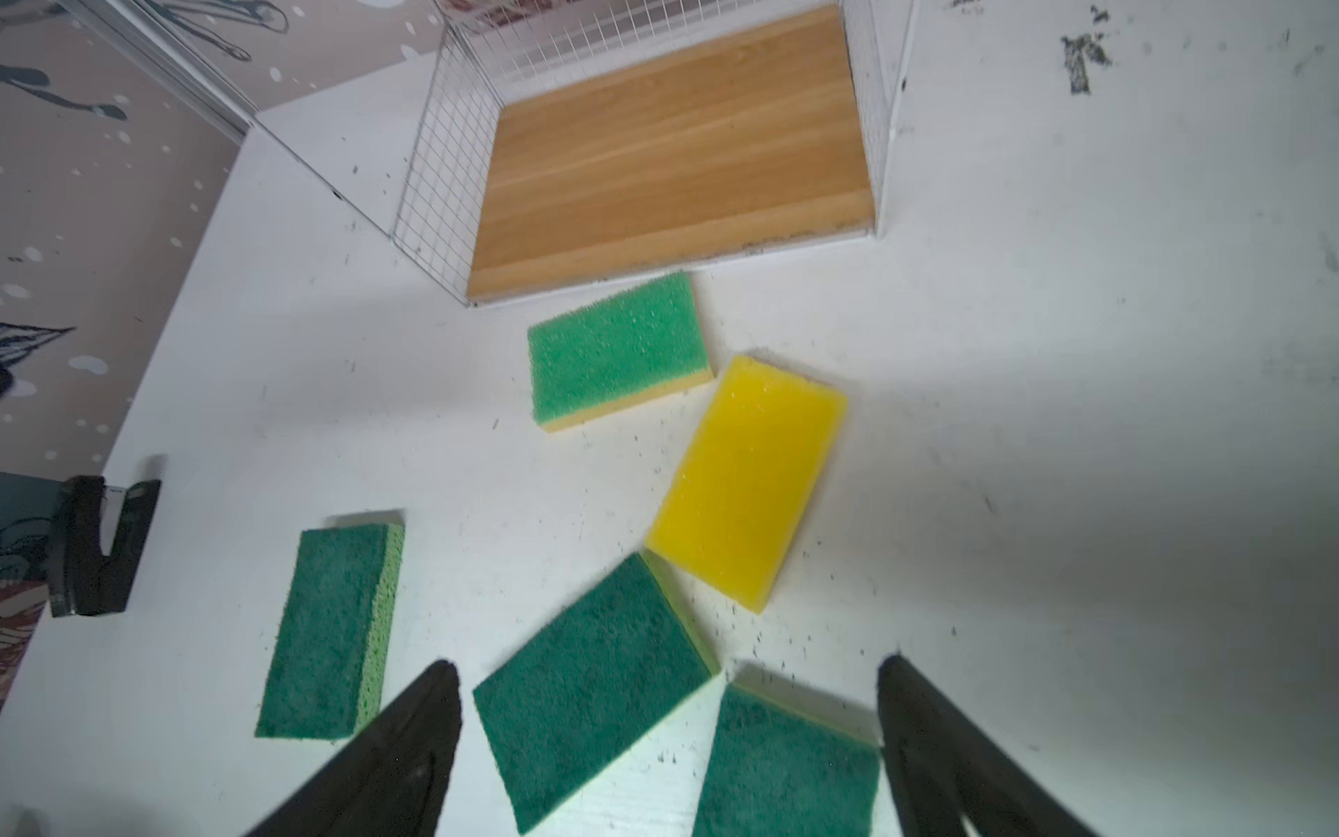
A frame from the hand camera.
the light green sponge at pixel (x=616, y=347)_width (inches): 2.8
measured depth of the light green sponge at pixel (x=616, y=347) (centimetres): 30.0
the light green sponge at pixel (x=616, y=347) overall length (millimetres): 116
